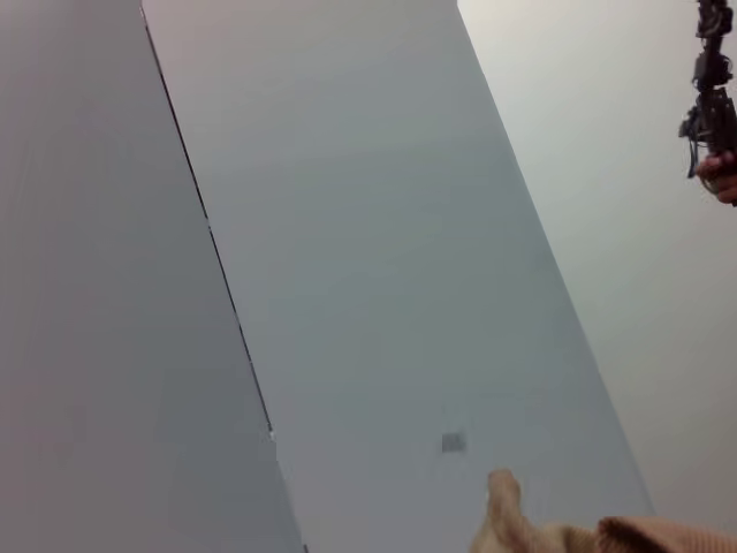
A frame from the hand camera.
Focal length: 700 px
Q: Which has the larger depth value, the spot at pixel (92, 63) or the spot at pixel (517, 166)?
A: The spot at pixel (517, 166) is more distant.
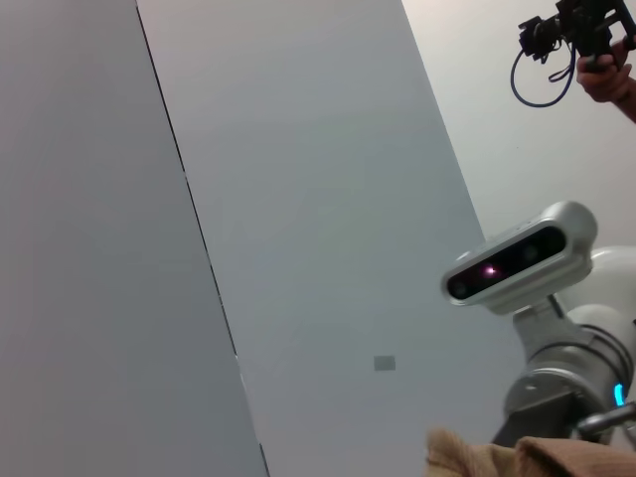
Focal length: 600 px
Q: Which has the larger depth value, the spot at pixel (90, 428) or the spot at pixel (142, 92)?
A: The spot at pixel (142, 92) is more distant.
